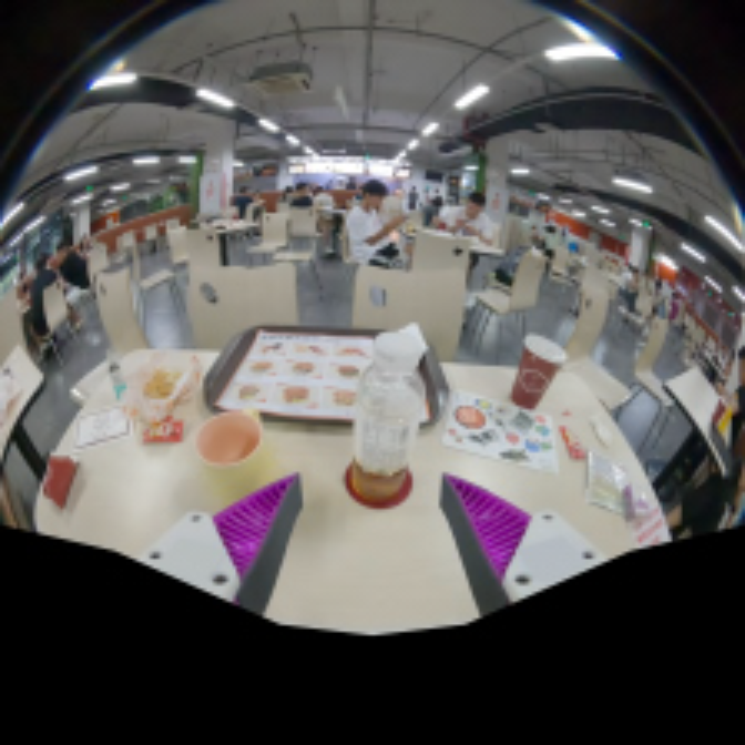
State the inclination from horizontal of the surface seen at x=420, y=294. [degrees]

75°

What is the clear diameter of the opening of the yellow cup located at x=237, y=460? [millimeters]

79 millimetres

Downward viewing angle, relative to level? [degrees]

36°

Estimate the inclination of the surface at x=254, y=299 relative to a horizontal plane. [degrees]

75°

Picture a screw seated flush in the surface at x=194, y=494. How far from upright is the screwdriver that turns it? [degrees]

0°

